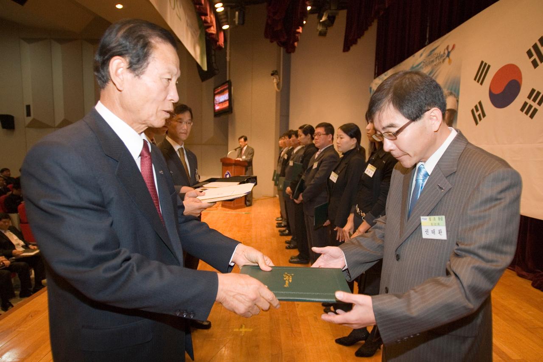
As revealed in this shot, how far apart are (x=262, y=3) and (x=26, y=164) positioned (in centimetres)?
1084

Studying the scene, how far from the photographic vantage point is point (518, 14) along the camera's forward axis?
303cm

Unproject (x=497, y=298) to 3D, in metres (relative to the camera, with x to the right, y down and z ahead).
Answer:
(2.22, 1.15, 3.28)

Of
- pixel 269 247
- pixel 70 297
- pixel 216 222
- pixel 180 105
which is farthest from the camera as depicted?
pixel 216 222

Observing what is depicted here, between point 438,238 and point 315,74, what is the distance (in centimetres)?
928

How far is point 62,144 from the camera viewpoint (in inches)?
34.8

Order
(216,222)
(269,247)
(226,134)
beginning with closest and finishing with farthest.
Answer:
(269,247) < (216,222) < (226,134)

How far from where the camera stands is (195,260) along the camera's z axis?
2934 millimetres

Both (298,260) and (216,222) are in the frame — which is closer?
(298,260)

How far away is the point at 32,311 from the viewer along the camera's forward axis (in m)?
3.05

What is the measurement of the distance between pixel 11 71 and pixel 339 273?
37.5ft

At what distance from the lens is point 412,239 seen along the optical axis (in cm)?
119

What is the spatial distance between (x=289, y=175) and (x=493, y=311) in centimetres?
326

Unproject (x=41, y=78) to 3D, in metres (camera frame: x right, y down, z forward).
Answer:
(-6.41, -2.85, 9.29)

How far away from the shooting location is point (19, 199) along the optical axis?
5.29 meters

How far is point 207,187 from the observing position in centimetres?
224

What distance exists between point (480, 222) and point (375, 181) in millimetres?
1822

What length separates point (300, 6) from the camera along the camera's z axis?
5.95 meters

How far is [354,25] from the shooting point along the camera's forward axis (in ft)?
22.4

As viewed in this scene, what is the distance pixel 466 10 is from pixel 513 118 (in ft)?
7.60

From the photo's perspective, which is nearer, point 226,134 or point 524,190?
point 524,190

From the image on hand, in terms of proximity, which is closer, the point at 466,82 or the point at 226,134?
the point at 466,82

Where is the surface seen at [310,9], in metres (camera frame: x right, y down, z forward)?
(0.92, -4.02, 7.84)
